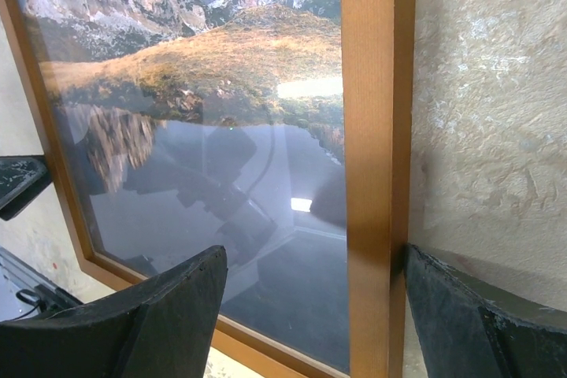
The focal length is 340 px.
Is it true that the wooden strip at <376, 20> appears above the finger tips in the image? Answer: Yes.
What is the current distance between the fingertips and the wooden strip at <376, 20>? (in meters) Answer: The Euclidean distance from the gripper fingertips to the wooden strip at <376, 20> is 0.094 m.
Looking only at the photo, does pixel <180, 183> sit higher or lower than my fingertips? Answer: Pixel <180, 183> is higher in the photo.
